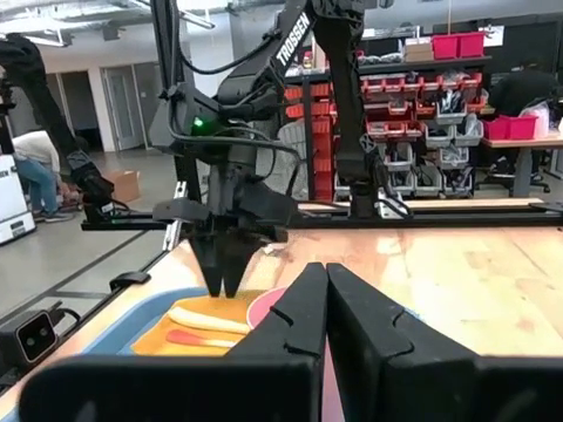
What's the z-distance of the point at column 427, row 77 from the camera? Round it. Reply in plain English.
Answer: It's roughly 2.4m from the lens.
What's the z-distance of the point at column 474, row 305 from the camera? Round it. Reply in plain English.
Answer: It's roughly 0.5m from the lens.
What's the z-distance of the point at column 92, row 317 from the camera? Round it. Reply in plain English.
Answer: It's roughly 0.5m from the lens.
